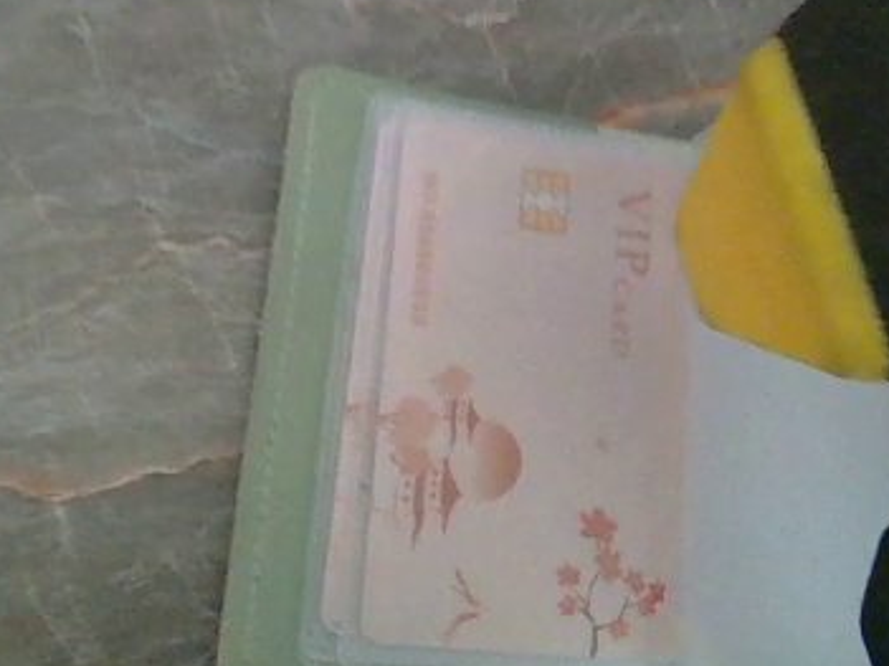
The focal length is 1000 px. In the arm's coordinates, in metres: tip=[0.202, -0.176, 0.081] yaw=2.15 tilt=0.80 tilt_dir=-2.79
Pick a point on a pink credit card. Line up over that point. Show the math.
Pink credit card: pixel (502, 411)
Where the gripper would land: (285, 567)
Error right in the image ~ 0.037 m
Error up in the image ~ 0.025 m
Image right, in the arm's axes = (cos(yaw), sin(yaw)) = (cos(2.15), sin(2.15)) = (-0.547, 0.837)
Image up, in the arm's axes = (-sin(yaw), cos(yaw)) = (-0.837, -0.547)
Move = error right * image right + error up * image up = 0.037 * (-0.547, 0.837) + 0.025 * (-0.837, -0.547) = (-0.041, 0.017) m
Goal = tip + move = (0.202, -0.176) + (-0.041, 0.017) = (0.161, -0.159) m
Length of the move = sqrt((-0.041)**2 + 0.017**2) = 0.044 m
Lined up already (within 0.02 m)? 0.044 >= 0.02, so no
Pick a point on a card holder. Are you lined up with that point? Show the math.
Card holder: pixel (287, 436)
Where the gripper would land: (285, 567)
Error right in the image ~ 0.000 m
Error up in the image ~ 0.020 m
Image right, in the arm's axes = (cos(yaw), sin(yaw)) = (cos(2.15), sin(2.15)) = (-0.547, 0.837)
Image up, in the arm's axes = (-sin(yaw), cos(yaw)) = (-0.837, -0.547)
Move = error right * image right + error up * image up = 0.000 * (-0.547, 0.837) + 0.020 * (-0.837, -0.547) = (-0.017, -0.011) m
Goal = tip + move = (0.202, -0.176) + (-0.017, -0.011) = (0.185, -0.187) m
Length of the move = sqrt((-0.017)**2 + (-0.011)**2) = 0.02025 m
Lined up (within 0.02 m)? 0.02025 >= 0.02, so no
